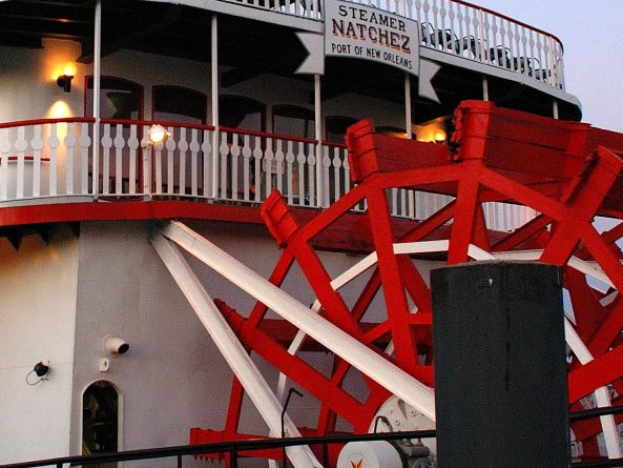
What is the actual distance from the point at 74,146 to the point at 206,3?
1.65m

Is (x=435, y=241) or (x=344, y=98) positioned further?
(x=344, y=98)

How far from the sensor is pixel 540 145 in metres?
8.87

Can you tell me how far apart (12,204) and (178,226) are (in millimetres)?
1265

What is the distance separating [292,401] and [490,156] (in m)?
3.14

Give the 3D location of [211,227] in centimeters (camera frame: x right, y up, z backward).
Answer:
(-79, 5, -989)

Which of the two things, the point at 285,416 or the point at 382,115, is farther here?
the point at 382,115

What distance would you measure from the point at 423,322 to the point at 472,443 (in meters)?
6.51

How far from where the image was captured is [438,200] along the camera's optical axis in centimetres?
1212

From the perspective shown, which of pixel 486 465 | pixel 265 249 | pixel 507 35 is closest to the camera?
pixel 486 465

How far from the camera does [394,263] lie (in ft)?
29.5

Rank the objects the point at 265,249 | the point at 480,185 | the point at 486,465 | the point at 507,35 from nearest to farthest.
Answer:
1. the point at 486,465
2. the point at 480,185
3. the point at 265,249
4. the point at 507,35

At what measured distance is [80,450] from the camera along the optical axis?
9116mm

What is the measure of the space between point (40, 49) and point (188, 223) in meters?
2.24

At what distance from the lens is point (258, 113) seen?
39.4 feet

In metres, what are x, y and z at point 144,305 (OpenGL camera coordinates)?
(-1.28, -0.55, -9.50)

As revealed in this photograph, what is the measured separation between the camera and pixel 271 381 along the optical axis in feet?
35.1

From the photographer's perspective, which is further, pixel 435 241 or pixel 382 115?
pixel 382 115

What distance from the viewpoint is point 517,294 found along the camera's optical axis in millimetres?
2690

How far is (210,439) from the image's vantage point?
9233mm

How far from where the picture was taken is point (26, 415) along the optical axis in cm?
938

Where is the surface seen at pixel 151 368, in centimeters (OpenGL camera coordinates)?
(-122, -103, -950)

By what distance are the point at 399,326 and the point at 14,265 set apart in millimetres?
3159
